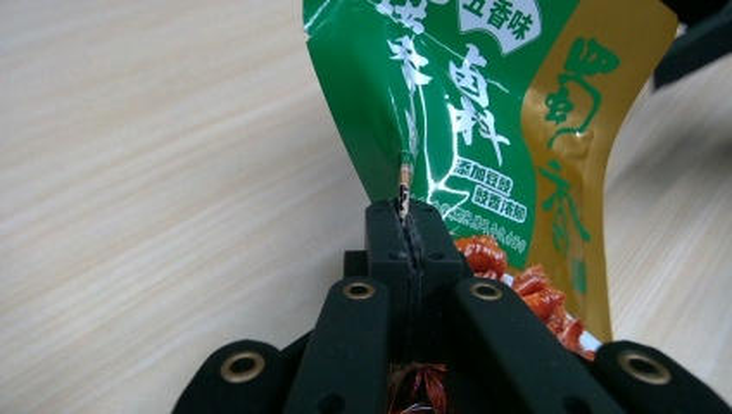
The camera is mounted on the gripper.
- the surface at (373, 318) camera depth: 6.3 cm
- camera depth of the pouch seen at (482, 130): 13.5 cm
- spatial distance the pouch seen at (482, 130) to the surface at (373, 318): 9.5 cm
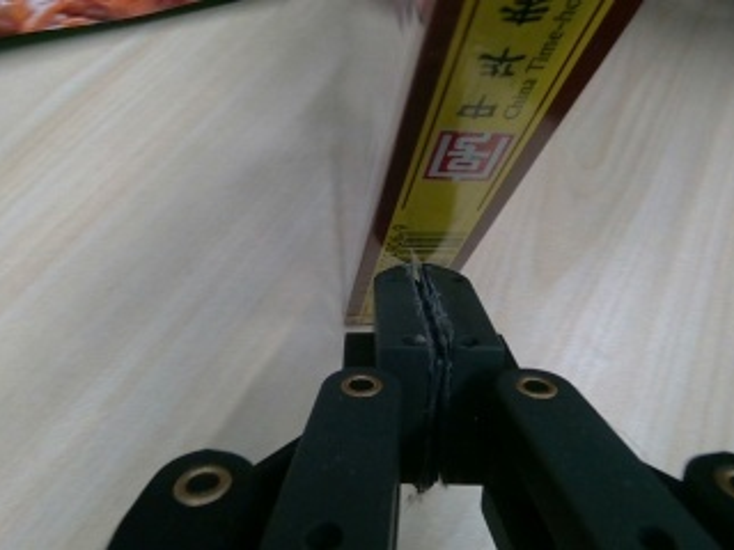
- the food pouch seen at (26, 21) camera depth: 15.7 cm
- camera depth of the surface at (49, 326): 12.4 cm
- spatial distance the surface at (542, 159) to the food pouch seen at (26, 21): 17.3 cm
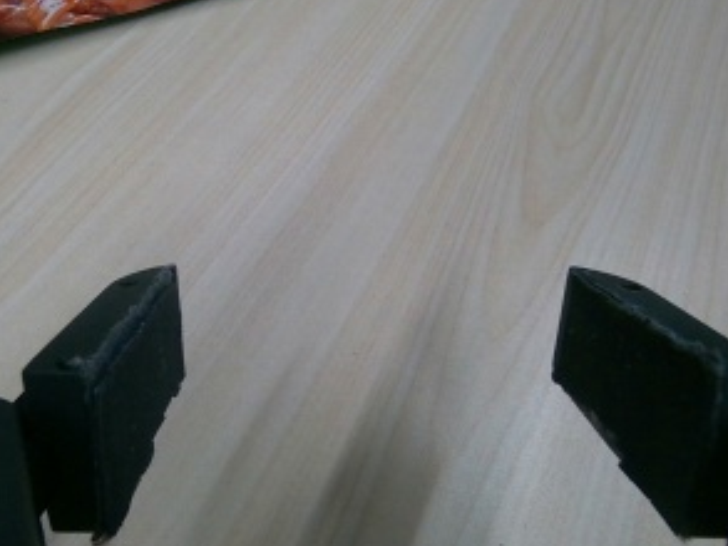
- the surface at (296, 135) camera depth: 17.8 cm
- camera depth of the surface at (304, 502): 12.5 cm
- spatial distance the surface at (296, 102) to the surface at (349, 241): 5.8 cm
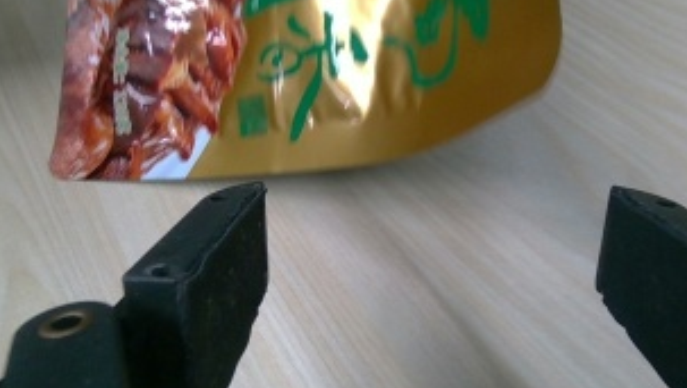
- the surface at (595, 123) camera depth: 17.1 cm
- camera depth of the pouch seen at (302, 30): 16.6 cm
- spatial distance the pouch seen at (302, 30) to the surface at (533, 223): 10.0 cm
